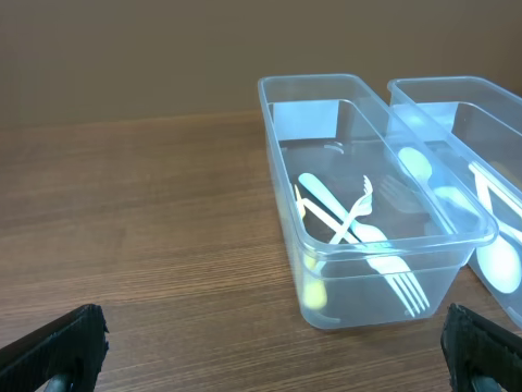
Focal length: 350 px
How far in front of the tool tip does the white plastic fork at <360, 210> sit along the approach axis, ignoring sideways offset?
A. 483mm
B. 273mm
B
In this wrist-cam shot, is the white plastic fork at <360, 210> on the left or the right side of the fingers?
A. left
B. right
B
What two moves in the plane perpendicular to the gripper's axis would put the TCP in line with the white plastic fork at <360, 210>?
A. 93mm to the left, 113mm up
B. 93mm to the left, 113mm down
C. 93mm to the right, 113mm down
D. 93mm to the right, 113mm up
C
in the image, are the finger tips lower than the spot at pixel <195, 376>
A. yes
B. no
B
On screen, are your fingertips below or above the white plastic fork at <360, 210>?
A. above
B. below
B
